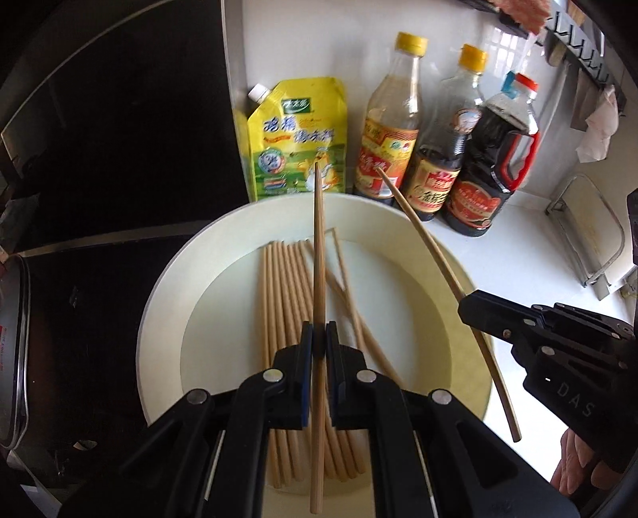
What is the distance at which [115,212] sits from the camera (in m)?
0.261

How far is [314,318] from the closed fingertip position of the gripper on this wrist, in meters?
0.008

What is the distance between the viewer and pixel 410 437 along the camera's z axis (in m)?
0.050

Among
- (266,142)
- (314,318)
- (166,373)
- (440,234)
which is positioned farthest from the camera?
(440,234)

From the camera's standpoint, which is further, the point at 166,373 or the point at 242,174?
the point at 242,174

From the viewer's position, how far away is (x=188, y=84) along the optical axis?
153 mm

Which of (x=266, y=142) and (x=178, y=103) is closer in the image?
(x=178, y=103)

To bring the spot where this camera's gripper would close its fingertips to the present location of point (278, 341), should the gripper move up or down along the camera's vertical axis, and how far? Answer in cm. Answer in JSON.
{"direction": "down", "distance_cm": 3.1}

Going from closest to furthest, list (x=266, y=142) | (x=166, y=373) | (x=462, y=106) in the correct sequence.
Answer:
(x=166, y=373)
(x=462, y=106)
(x=266, y=142)

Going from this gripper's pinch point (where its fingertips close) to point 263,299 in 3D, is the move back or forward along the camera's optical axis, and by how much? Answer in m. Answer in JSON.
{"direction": "forward", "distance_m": 0.098}

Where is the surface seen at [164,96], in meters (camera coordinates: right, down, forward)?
(-0.147, -0.163, 0.156)

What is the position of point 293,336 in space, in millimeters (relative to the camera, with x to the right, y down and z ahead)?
(-22, 62, 210)

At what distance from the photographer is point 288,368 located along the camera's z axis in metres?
0.087

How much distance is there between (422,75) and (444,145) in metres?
0.103

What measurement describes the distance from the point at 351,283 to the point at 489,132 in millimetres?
252

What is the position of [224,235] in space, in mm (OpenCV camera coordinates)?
(-91, -30, 225)

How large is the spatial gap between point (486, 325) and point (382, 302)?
13.2 centimetres

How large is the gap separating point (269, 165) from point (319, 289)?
0.735 feet

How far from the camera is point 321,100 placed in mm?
251

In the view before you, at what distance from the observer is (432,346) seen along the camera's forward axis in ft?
0.701

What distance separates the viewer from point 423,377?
0.646ft

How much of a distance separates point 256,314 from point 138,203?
0.229 metres

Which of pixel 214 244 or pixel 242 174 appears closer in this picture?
pixel 214 244

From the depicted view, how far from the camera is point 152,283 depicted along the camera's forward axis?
259 mm

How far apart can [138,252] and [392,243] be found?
0.340 meters

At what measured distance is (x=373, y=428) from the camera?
0.059 m

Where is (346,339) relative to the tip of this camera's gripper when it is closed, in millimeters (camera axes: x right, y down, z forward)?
(26, 31, 84)
